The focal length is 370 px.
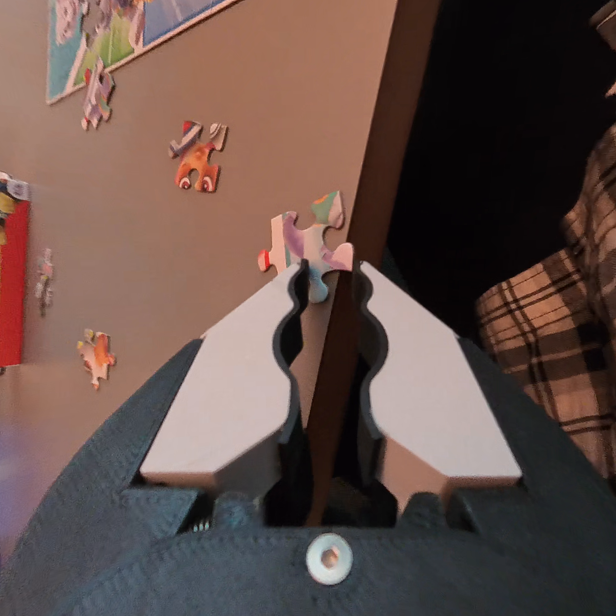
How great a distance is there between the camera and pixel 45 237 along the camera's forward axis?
34.8 centimetres

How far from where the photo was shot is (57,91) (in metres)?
0.326

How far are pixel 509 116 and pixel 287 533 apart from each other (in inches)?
10.08

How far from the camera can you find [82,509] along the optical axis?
0.061 metres

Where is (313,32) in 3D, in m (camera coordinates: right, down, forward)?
(0.004, -0.116, 0.153)

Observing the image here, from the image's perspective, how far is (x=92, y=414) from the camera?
11.42 inches

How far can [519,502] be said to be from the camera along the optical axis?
5.7cm

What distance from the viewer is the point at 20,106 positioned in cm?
38.8

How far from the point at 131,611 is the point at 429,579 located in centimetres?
3.7

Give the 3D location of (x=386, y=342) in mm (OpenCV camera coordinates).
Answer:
(21, 9, 92)

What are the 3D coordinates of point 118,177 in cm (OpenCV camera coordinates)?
(-12.8, -8.9, 26.1)

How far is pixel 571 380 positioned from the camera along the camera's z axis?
19.1cm

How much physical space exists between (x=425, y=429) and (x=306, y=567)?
0.033m

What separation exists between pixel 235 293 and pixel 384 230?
0.079 meters

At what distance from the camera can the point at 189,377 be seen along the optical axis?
85mm

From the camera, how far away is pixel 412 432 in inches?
2.72
